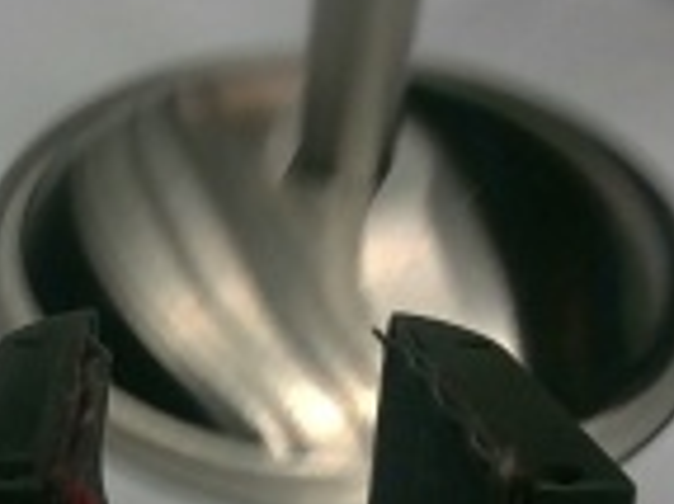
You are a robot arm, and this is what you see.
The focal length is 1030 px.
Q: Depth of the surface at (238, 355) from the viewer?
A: about 18.6 cm
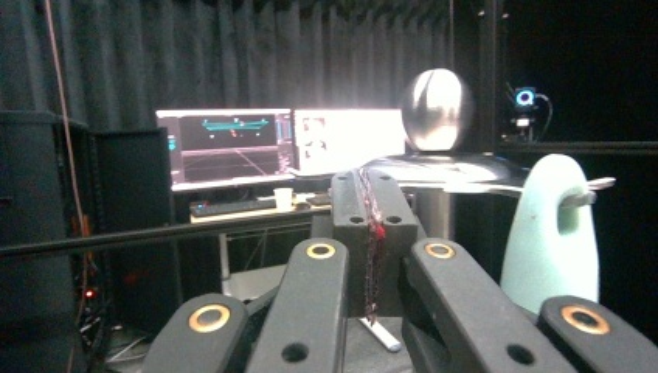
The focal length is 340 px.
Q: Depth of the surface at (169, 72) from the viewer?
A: about 181.1 cm
